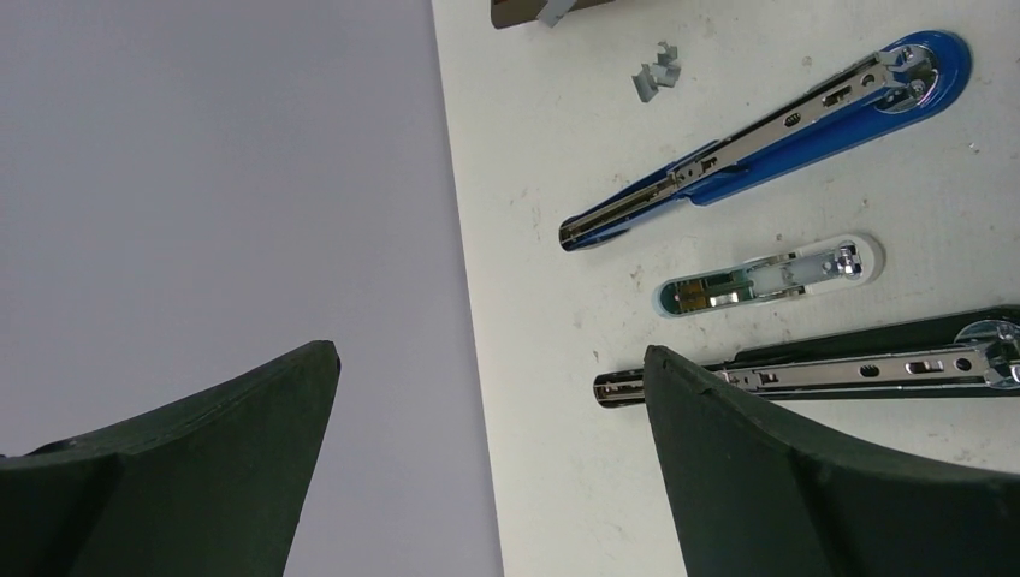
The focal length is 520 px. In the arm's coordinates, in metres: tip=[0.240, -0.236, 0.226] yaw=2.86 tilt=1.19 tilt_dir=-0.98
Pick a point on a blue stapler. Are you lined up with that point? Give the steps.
Blue stapler: at (905, 83)
Going straight down, the gripper lands at: (902, 282)
Gap right in the picture ~ -0.005 m
Gap up in the picture ~ 0.088 m
Picture right, in the arm's axes = (cos(yaw), sin(yaw)) = (cos(2.86), sin(2.86)) = (-0.961, 0.278)
Picture up, in the arm's axes = (-sin(yaw), cos(yaw)) = (-0.278, -0.961)
Move = gap right * picture right + gap up * picture up = -0.005 * (-0.961, 0.278) + 0.088 * (-0.278, -0.961) = (-0.020, -0.086) m
Target = tip + move = (0.240, -0.236) + (-0.020, -0.086) = (0.220, -0.322) m
Distance to move = sqrt((-0.020)**2 + (-0.086)**2) = 0.088 m
Lined up (within 0.02 m)? 0.088 >= 0.02, so no
